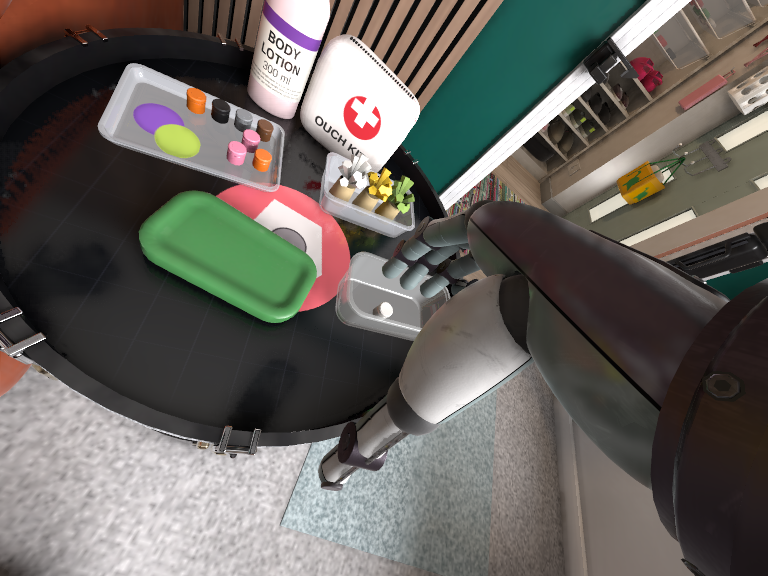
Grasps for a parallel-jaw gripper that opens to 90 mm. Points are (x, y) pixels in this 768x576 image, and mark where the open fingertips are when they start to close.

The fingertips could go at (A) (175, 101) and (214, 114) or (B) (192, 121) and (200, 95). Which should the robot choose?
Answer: B

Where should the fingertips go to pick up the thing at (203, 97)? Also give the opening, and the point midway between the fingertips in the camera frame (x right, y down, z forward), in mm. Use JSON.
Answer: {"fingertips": [[176, 111], [208, 100]], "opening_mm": 52, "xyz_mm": [-250, -239, 386]}

